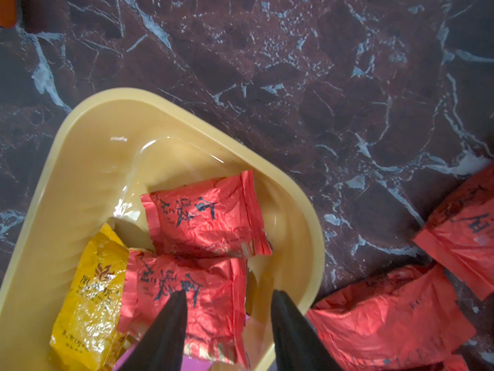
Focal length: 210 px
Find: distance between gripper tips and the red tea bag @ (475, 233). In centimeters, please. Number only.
16.1

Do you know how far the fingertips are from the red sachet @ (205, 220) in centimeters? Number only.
5.7

